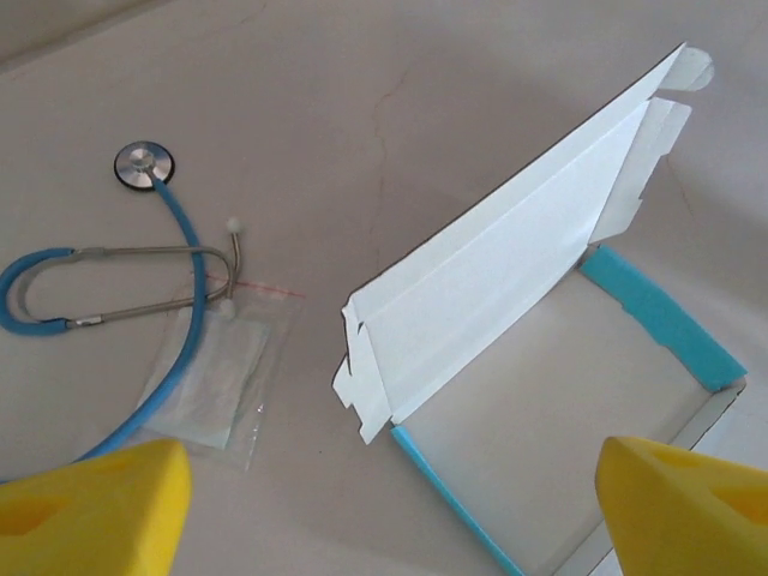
<question>Tell me how much farther the gripper must advance to line up with the thin card paper box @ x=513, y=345. Roughly is fine.</question>
<answer>~22cm</answer>
<question>The stethoscope right of the gripper?</question>
<answer>nope</answer>
<question>Along the approach direction, how far must the gripper still advance to reach the stethoscope? Roughly is fine.</question>
<answer>~31cm</answer>
<question>To center the gripper on the thin card paper box, go left or right?</question>
<answer>right</answer>
